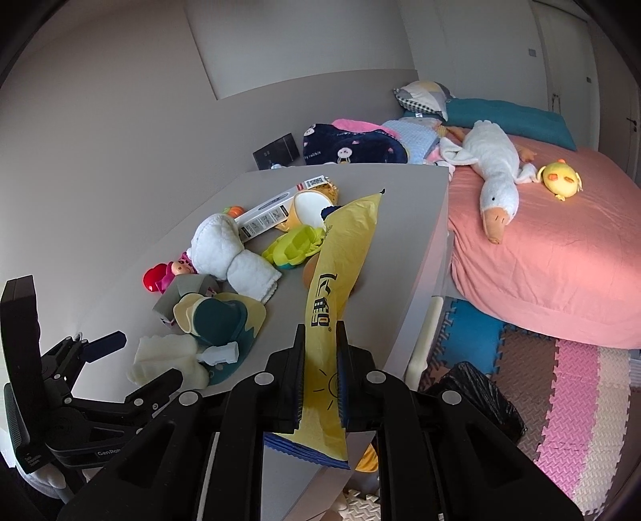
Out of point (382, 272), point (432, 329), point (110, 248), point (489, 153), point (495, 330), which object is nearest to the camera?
point (382, 272)

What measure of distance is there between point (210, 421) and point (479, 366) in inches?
38.76

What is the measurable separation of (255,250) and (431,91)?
6.147ft

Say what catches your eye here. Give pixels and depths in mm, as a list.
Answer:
- black trash bag (477, 397): 545 mm
- grey bench (394, 260): 225 mm
- yellow snack wrapper (341, 281): 130 mm

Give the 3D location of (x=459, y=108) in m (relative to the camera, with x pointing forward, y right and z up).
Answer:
(1.278, 0.998, 1.161)

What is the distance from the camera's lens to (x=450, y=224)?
691 millimetres

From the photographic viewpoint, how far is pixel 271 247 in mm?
264

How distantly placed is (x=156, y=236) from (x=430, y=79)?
2913 mm

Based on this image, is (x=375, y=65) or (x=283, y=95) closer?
(x=283, y=95)

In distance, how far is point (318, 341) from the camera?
10.8 cm

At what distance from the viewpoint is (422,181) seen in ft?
1.06

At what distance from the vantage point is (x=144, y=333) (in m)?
0.24

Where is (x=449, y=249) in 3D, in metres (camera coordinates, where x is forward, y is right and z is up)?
(0.663, 0.385, 0.058)

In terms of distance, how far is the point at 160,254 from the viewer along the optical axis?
0.39 meters

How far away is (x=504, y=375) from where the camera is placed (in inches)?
26.25

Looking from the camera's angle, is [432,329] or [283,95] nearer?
[432,329]

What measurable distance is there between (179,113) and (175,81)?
8.8cm

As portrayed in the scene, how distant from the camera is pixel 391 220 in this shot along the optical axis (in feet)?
0.89
